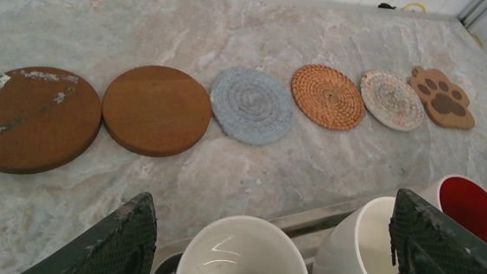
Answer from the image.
**Question:** If the brown coaster located at (326, 95) were dragged vertically to the bottom of the photo, would the bottom-left quarter contain it?
**Answer:** no

**Question:** If I flick the brown coaster located at (326, 95) sideways toward whichever left-or-right border of the image is farthest, does it go right or left?
**Answer:** left

